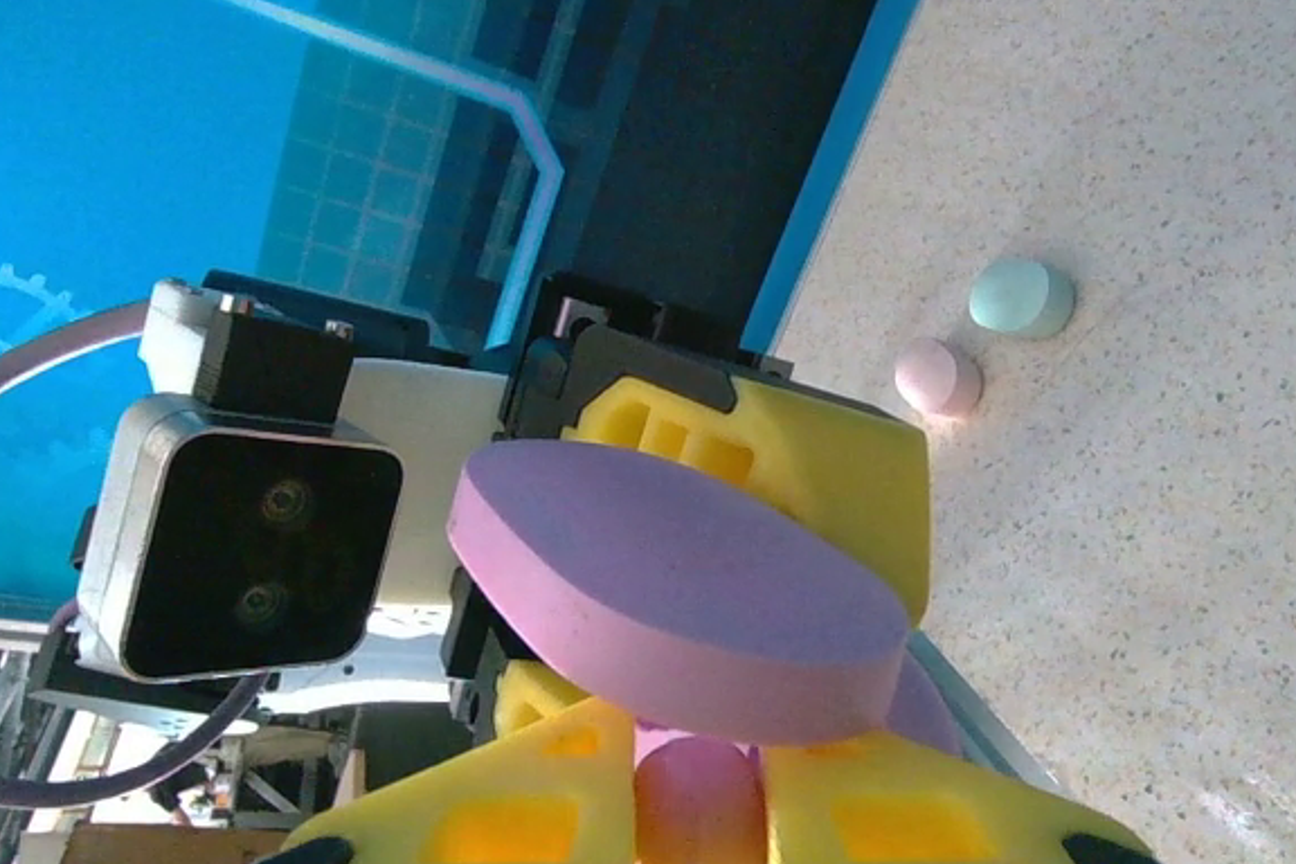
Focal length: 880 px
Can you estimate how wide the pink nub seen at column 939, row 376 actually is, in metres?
That'd be about 0.055 metres.
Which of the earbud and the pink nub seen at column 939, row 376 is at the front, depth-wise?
The earbud is closer.
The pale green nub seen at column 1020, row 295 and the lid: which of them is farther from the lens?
The pale green nub sits farther back.
